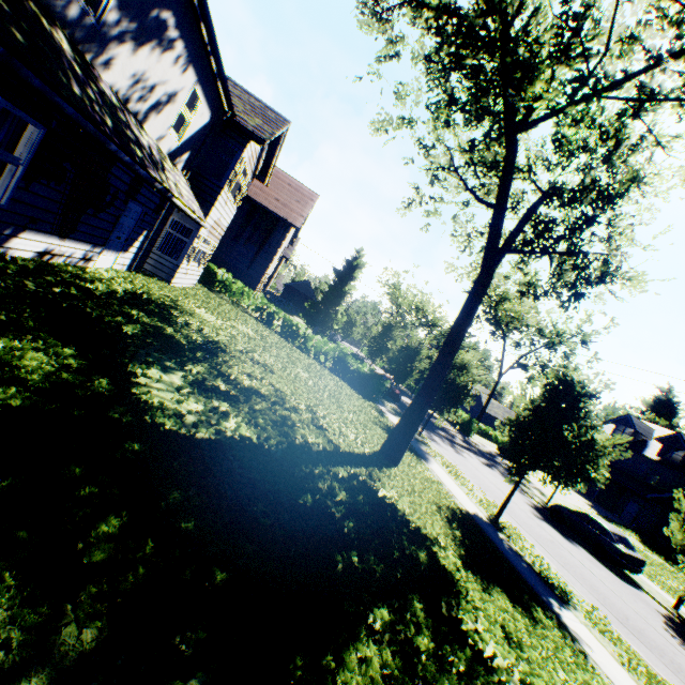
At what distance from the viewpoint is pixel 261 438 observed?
21.0 ft

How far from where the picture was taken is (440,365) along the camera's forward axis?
38.8ft

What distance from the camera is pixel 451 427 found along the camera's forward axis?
37812mm

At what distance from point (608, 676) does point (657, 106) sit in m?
14.1

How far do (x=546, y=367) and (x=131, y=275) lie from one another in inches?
1647

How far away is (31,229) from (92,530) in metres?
7.23

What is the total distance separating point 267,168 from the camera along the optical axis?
56.7 ft

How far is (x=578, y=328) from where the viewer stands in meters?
43.7

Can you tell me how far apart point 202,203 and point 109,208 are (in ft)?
15.4

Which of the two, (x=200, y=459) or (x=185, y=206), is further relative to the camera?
(x=185, y=206)

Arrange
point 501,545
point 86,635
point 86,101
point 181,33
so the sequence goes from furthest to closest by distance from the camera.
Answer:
1. point 501,545
2. point 181,33
3. point 86,101
4. point 86,635

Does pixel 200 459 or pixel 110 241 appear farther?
pixel 110 241

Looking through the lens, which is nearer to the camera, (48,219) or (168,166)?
(48,219)

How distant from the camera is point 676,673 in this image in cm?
972

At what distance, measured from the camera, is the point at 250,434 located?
20.4 ft

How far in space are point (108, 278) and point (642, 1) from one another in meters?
15.5

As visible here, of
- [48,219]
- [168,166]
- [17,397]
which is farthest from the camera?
[168,166]

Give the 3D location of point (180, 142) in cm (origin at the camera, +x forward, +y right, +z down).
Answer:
(1077, -510, -627)

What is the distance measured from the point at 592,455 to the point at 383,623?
13232mm

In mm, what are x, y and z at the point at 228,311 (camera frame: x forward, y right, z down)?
(17609, -5861, -1568)

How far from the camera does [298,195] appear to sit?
29.2 m

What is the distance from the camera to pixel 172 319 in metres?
9.73

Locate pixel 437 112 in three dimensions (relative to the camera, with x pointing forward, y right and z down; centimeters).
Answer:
(1569, 434, -1052)
